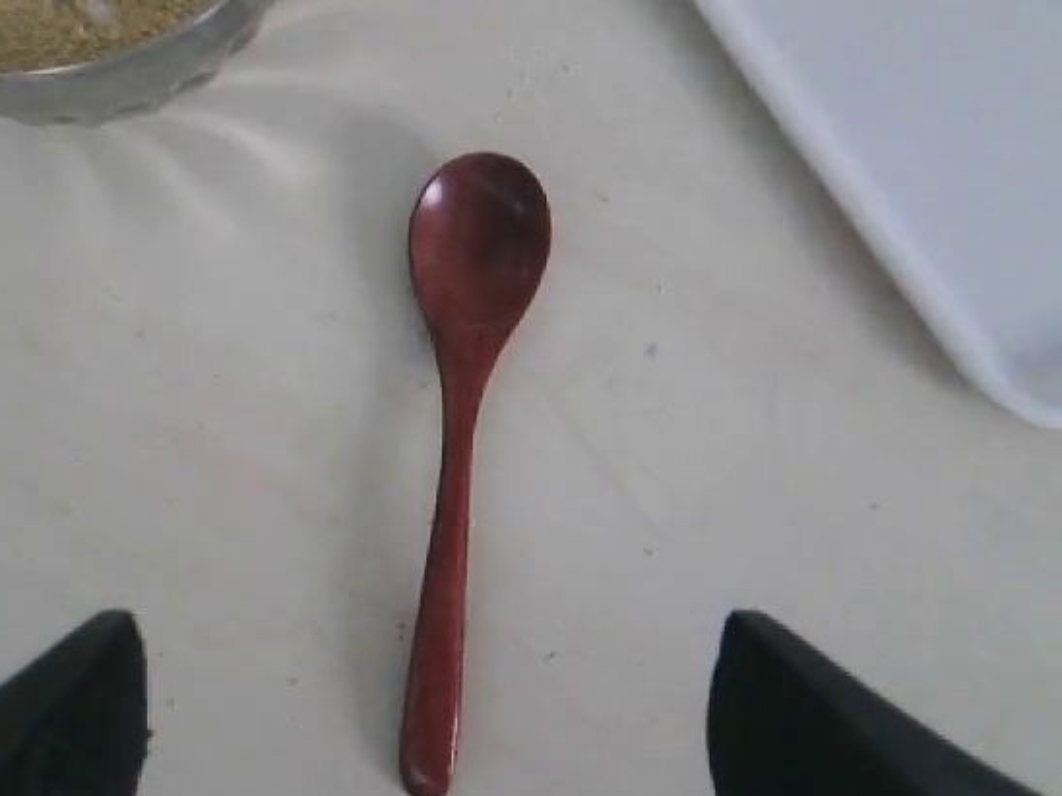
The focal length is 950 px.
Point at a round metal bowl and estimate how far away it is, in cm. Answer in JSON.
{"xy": [128, 82], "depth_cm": 24.2}
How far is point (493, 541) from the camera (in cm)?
27.1
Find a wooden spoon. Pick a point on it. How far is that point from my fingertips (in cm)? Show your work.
Where the fingertips would meet: at (433, 678), depth ~ 12.0 cm
Wooden spoon: at (477, 241), depth ~ 27.4 cm
Ahead = object depth - fingertip depth = 27.4 - 12.0 = 15.4 cm
Right of the fingertips ~ 1.2 cm
Down from the fingertips ~ -8.5 cm
Distance = sqrt(ahead**2 + right**2 + down**2) = sqrt(15.4**2 + 1.2**2 + (-8.5)**2) = 17.6 cm
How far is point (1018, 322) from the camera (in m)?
0.285
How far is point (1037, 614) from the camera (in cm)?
27.0
